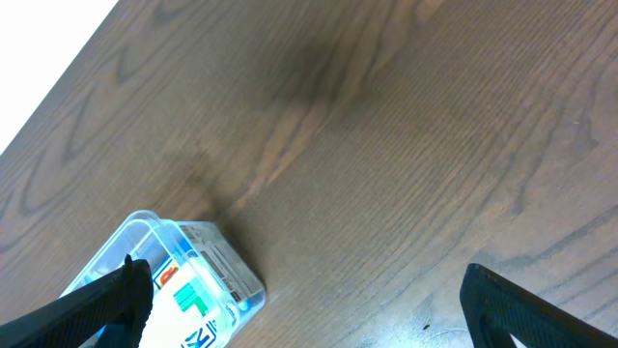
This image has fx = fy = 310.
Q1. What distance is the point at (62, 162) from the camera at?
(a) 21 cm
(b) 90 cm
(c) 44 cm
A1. (c) 44 cm

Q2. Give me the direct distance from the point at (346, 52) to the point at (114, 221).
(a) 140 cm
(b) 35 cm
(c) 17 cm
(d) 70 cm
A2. (b) 35 cm

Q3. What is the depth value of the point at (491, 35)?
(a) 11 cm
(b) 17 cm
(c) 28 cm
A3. (c) 28 cm

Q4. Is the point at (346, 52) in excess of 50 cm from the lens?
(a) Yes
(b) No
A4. (b) No

